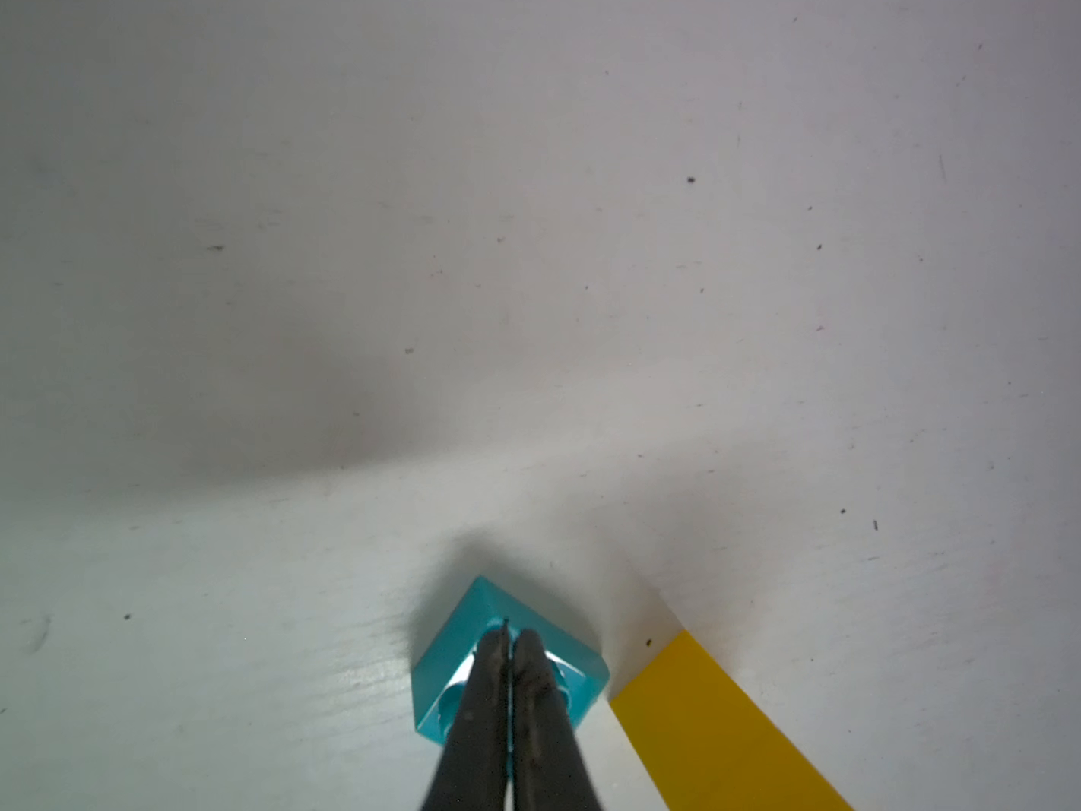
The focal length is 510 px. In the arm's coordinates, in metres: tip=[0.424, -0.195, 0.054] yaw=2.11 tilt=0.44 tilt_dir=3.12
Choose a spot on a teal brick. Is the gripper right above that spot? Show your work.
Teal brick: at (448, 659)
Spot straight below the gripper: (474, 547)
Error right in the picture ≈ -0.008 m
Error up in the picture ≈ -0.023 m
Picture right, in the arm's axes = (cos(yaw), sin(yaw)) = (cos(2.11), sin(2.11)) = (-0.513, 0.858)
Picture up, in the arm's axes = (-sin(yaw), cos(yaw)) = (-0.858, -0.513)
Move = error right * picture right + error up * picture up = -0.008 * (-0.513, 0.858) + (-0.023) * (-0.858, -0.513) = (0.024, 0.005) m
New position = tip + move = (0.424, -0.195) + (0.024, 0.005) = (0.448, -0.190) m
Length of the move = sqrt(0.024^2 + 0.005^2) = 0.025 m
Lined up (within 0.02 m)? 0.025 >= 0.02, so no
